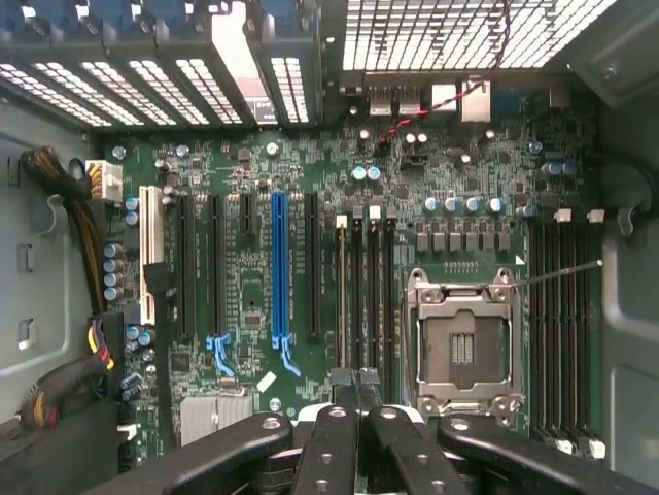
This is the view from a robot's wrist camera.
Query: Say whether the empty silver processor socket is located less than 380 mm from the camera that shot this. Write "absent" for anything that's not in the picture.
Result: Yes
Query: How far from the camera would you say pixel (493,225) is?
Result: 264 mm
